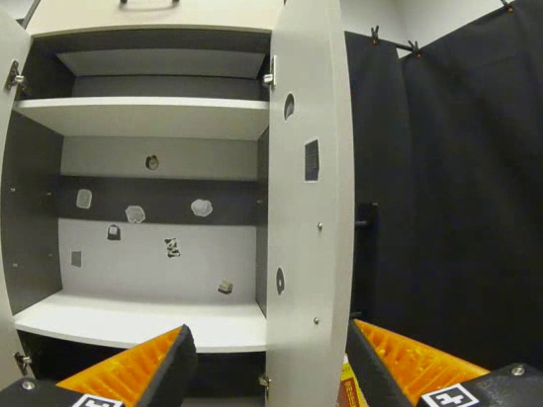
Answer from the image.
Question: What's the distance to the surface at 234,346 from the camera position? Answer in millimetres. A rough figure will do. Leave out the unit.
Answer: 464

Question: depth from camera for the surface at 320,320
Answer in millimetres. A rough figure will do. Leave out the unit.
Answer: 275

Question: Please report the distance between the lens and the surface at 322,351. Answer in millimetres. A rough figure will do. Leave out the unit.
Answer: 265

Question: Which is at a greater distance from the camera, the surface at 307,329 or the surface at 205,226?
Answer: surface at 205,226

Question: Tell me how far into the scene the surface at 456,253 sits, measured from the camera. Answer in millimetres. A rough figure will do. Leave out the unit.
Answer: 934

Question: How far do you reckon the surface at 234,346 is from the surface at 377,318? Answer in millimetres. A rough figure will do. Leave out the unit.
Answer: 694

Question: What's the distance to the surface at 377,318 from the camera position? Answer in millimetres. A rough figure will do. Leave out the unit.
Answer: 982

